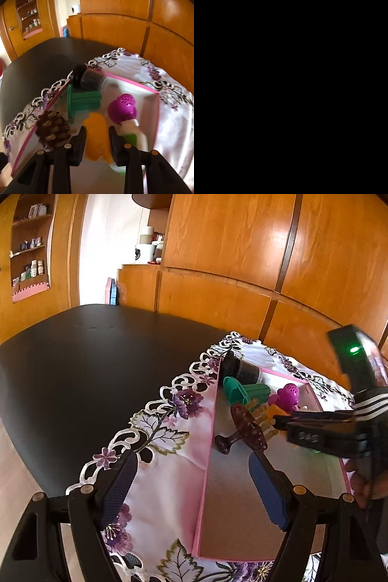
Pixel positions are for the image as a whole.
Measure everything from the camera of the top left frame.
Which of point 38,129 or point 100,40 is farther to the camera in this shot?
point 100,40

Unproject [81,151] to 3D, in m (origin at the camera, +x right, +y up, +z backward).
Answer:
(-0.015, -0.050, -0.073)

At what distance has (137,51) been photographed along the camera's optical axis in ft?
1.137

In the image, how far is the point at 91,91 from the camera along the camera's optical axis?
0.517 feet

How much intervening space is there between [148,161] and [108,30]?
19.39 inches

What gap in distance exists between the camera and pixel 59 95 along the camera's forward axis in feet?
0.563

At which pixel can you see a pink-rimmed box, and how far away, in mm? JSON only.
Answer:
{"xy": [131, 82], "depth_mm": 185}

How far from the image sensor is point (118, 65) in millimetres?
268

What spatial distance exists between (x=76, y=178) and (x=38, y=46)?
31.38 inches

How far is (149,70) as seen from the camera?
0.256m

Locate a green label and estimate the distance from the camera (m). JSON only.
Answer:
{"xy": [135, 136], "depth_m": 0.100}

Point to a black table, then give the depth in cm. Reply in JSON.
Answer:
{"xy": [40, 60], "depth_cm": 35.4}

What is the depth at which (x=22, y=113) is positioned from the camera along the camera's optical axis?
17.7cm

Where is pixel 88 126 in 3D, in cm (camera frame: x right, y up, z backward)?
(-1.1, -3.6, -10.7)

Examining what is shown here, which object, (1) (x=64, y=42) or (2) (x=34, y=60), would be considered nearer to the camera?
(2) (x=34, y=60)

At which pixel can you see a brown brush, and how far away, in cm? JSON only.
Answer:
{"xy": [52, 129], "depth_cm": 10.5}

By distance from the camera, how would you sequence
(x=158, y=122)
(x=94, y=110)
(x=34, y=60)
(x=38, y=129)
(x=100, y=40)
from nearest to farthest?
(x=38, y=129), (x=158, y=122), (x=94, y=110), (x=34, y=60), (x=100, y=40)

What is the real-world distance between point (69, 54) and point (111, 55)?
0.561ft

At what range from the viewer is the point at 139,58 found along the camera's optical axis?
29.9cm

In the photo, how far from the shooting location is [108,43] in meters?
0.420

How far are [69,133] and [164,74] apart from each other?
344 millimetres

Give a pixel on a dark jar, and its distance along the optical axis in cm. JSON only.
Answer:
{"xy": [87, 80], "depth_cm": 17.4}

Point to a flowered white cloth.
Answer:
[181,104]
